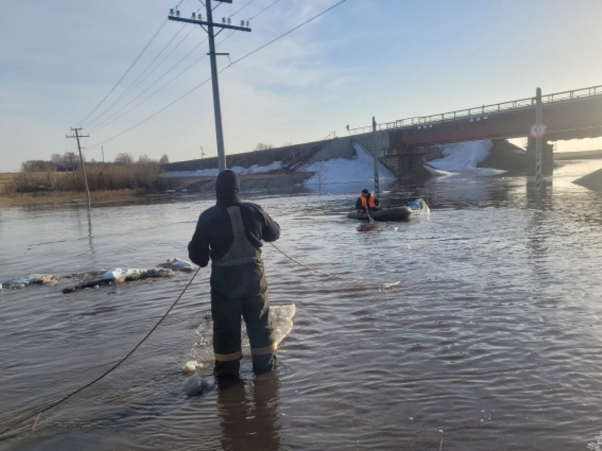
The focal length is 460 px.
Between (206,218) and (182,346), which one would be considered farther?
(182,346)

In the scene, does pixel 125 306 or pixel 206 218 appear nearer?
pixel 206 218

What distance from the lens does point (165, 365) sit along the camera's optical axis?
5614mm

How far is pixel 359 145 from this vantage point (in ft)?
259

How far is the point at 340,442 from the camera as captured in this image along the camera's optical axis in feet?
12.2

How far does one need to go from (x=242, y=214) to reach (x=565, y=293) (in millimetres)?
5539

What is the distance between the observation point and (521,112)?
1996 inches

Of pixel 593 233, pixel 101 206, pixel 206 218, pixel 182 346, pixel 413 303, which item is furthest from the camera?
pixel 101 206

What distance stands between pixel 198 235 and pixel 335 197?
119ft

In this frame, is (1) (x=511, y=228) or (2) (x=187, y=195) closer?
(1) (x=511, y=228)

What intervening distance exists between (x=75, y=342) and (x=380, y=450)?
16.5 ft

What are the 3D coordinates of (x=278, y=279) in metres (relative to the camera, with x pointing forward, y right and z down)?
(10.28, -0.49, 1.19)

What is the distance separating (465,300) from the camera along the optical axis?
292 inches

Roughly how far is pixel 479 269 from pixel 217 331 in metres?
6.62

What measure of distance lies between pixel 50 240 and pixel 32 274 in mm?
10300

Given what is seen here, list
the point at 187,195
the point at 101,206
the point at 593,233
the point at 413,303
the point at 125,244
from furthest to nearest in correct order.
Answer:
the point at 187,195 > the point at 101,206 > the point at 125,244 > the point at 593,233 > the point at 413,303

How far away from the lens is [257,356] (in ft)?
16.5

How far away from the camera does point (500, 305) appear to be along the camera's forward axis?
699 cm

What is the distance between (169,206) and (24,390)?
39595 mm

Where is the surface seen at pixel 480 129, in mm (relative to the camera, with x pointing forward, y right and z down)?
(54999, 21298, -11353)

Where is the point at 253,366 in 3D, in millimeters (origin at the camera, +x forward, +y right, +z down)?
(5087, -515, 1545)

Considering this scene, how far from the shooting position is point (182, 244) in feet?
56.4

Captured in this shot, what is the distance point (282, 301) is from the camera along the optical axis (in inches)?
330
